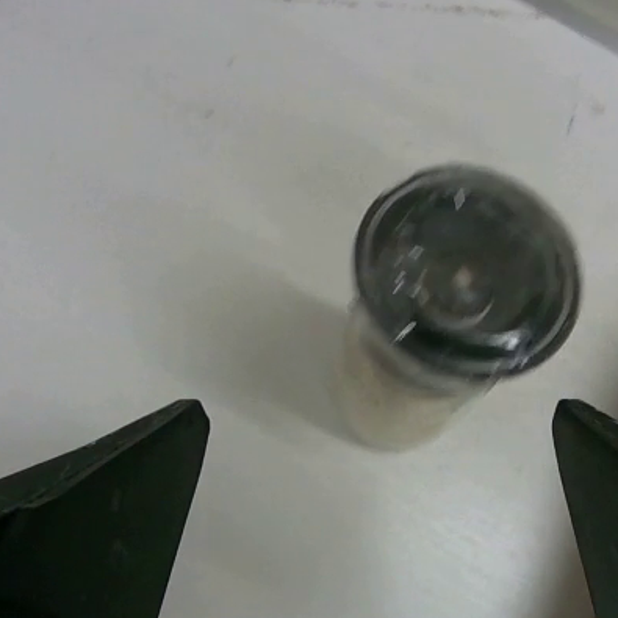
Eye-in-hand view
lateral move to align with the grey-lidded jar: Right 0.02 m.
